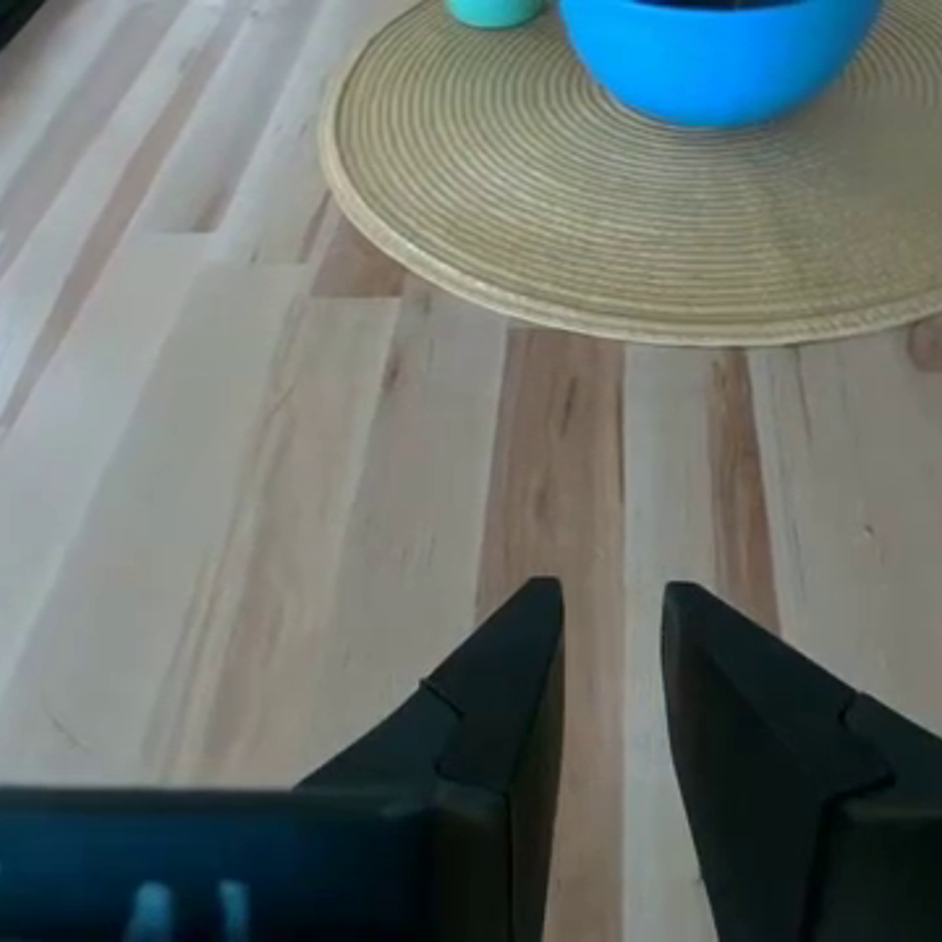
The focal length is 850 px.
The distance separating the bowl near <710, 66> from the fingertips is 12.1 in.
